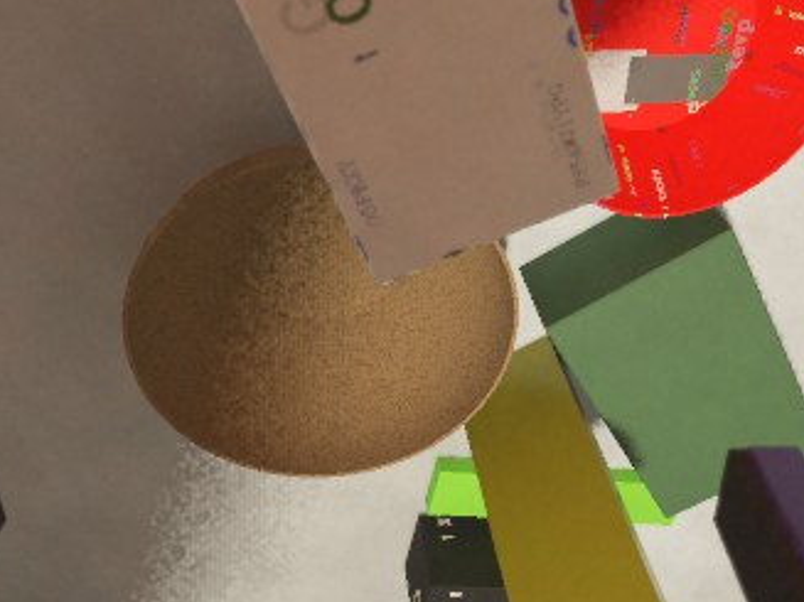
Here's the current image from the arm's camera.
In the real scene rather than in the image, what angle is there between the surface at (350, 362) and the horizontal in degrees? 44
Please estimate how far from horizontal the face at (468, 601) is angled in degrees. 0
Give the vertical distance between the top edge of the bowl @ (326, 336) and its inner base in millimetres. 53
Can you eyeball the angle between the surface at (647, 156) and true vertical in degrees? 30
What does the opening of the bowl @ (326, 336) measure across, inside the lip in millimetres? 128
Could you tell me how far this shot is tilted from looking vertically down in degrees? 34
